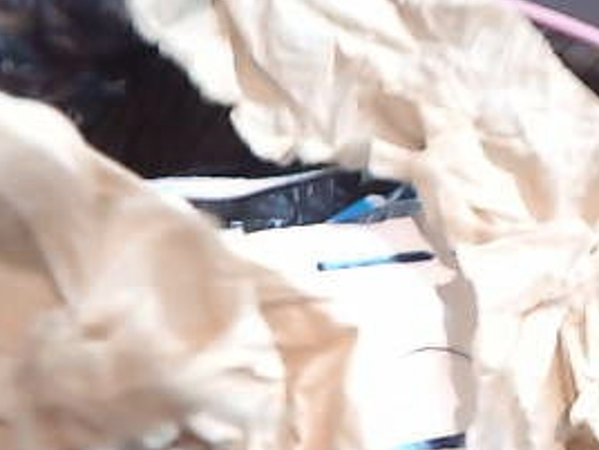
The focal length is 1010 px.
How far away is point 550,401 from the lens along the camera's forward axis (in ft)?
0.540

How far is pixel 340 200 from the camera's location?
203 millimetres

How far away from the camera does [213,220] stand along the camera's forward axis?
19.9 cm

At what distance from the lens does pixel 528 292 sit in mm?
176

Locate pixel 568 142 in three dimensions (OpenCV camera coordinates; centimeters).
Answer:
(5.4, -1.7, 20.2)

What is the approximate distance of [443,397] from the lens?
177mm

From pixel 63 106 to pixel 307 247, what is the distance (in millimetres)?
76

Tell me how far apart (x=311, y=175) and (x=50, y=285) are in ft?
0.358

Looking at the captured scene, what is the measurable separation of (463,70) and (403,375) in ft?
0.230

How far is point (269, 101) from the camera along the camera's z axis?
8.69 inches

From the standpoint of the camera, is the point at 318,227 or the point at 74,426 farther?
the point at 318,227

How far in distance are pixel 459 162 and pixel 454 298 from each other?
0.029m

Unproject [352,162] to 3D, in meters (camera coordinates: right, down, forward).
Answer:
(0.011, -0.013, 0.208)

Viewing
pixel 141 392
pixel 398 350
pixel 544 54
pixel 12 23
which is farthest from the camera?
pixel 12 23

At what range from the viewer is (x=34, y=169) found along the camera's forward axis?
3.79 inches

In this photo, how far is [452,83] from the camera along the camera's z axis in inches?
8.34

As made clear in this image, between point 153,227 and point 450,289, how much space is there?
10.2 centimetres

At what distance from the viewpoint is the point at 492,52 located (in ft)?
0.707

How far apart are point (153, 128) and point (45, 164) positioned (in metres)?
0.147

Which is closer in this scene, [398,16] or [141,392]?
[141,392]

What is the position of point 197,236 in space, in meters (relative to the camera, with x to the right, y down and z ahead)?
(-0.010, 0.001, 0.098)

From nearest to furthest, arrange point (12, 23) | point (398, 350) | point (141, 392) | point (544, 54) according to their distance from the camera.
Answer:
1. point (141, 392)
2. point (398, 350)
3. point (544, 54)
4. point (12, 23)
